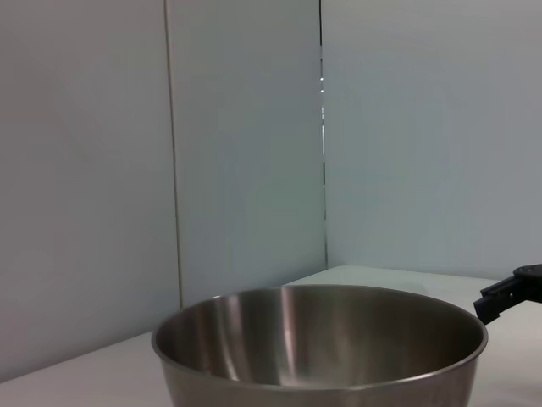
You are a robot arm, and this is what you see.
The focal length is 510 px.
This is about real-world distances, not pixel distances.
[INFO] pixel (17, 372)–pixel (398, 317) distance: 37 cm
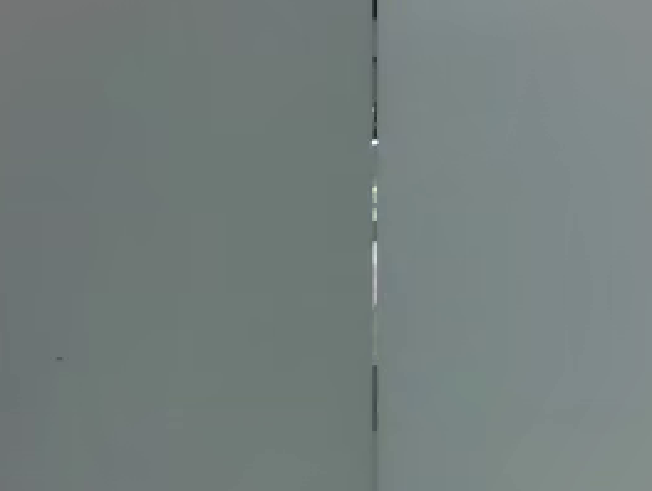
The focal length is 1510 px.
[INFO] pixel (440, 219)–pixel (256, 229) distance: 15 cm
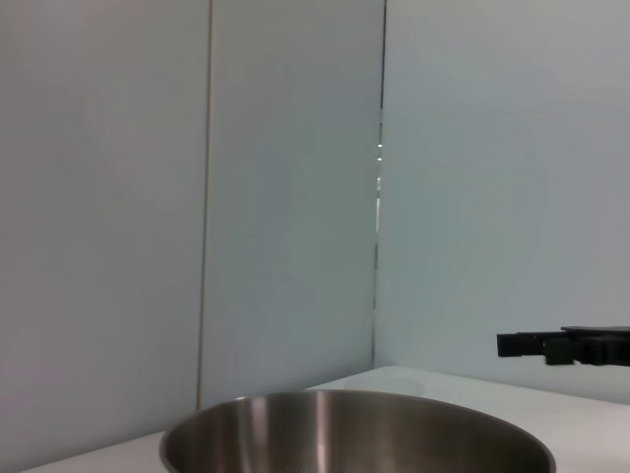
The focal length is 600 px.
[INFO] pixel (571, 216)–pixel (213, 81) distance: 50 cm
